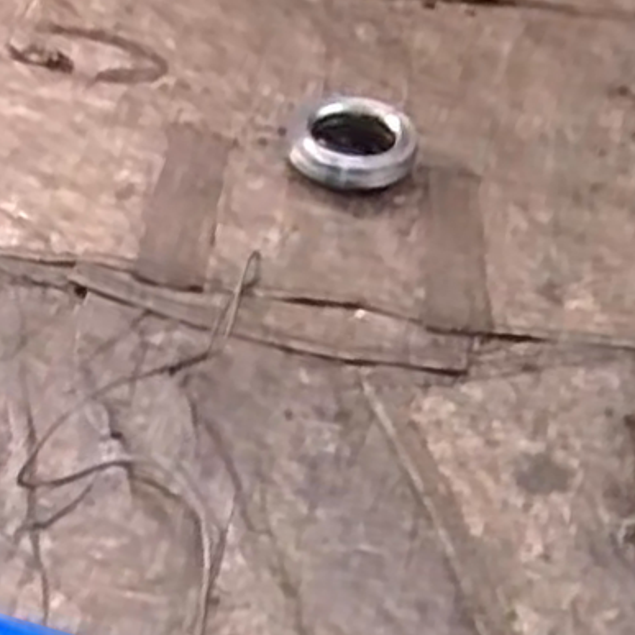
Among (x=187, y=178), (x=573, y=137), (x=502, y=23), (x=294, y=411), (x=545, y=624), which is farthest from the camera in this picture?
(x=502, y=23)

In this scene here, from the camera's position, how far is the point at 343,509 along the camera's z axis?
97.1 centimetres

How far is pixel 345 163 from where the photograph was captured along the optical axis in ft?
4.199

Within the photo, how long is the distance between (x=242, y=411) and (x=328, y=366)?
10.1 cm

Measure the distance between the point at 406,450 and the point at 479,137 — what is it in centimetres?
51.4

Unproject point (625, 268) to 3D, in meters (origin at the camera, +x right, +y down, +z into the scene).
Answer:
(0.338, -0.054, 1.239)

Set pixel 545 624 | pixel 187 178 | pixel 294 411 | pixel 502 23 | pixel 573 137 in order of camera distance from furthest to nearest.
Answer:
1. pixel 502 23
2. pixel 573 137
3. pixel 187 178
4. pixel 294 411
5. pixel 545 624

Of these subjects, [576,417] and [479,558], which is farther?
[576,417]

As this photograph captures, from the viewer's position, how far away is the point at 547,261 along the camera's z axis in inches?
48.35

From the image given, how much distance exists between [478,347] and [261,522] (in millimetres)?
305

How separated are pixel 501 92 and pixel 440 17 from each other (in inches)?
6.10

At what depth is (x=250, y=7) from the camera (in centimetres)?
158.2

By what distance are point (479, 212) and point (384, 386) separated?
0.951 feet

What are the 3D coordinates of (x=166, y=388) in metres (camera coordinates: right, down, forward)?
(-0.139, 0.065, 1.035)

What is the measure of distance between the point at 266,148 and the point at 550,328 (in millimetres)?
418

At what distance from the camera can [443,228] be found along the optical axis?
49.04 inches

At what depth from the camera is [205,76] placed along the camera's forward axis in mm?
1422

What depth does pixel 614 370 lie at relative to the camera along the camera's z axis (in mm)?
1122

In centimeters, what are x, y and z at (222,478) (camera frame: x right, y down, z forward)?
(-8.3, 14.0, 98.7)

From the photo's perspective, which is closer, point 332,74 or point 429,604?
point 429,604

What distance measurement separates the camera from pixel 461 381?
1101mm

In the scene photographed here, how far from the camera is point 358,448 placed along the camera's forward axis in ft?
3.365

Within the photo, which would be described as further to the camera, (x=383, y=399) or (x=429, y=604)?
(x=383, y=399)
